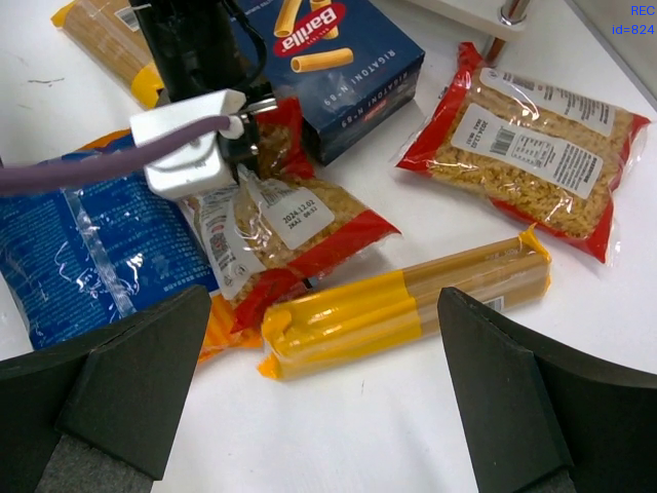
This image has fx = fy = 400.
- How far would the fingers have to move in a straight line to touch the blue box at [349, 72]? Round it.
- 30 cm
